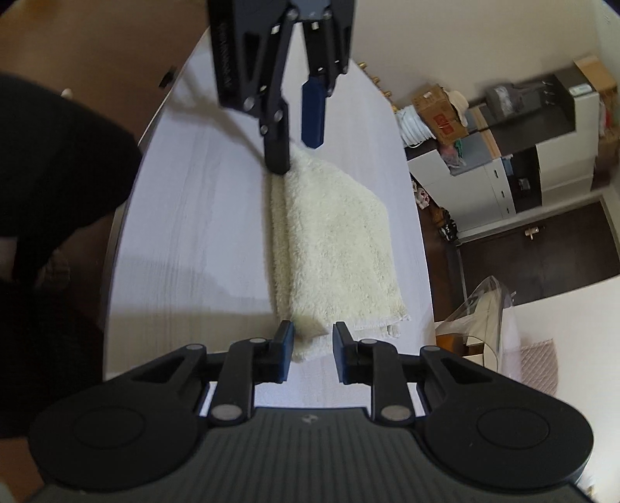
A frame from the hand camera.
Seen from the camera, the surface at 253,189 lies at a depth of 16.2 centimeters.
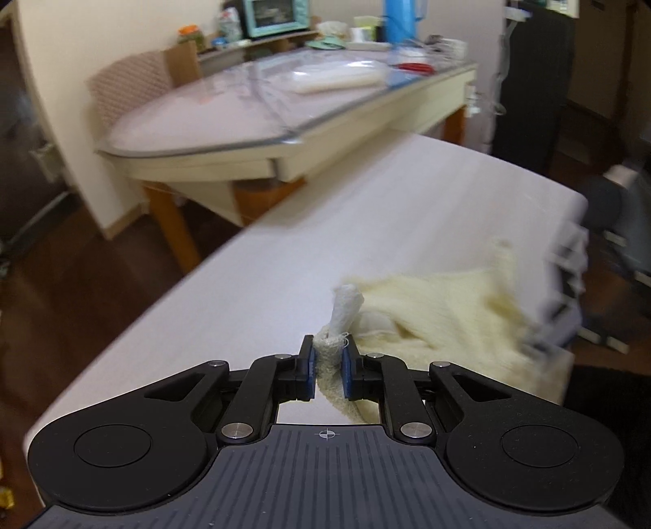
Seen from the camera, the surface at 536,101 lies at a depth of 78.5 centimeters.
